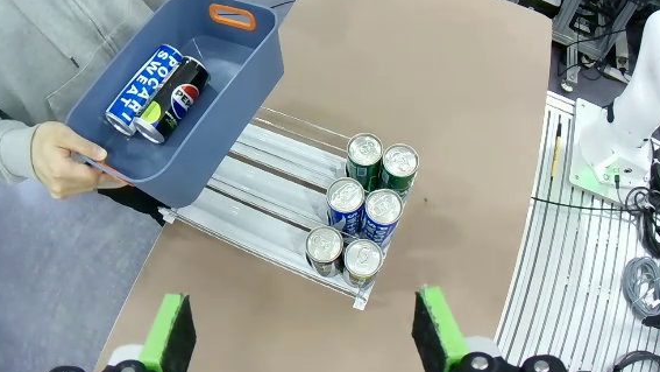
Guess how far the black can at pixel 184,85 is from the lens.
~52.3 cm.

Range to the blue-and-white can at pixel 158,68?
~53.8 cm.

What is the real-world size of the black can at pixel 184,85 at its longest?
~11.9 cm.

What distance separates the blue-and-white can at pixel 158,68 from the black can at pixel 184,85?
~5.4 cm.

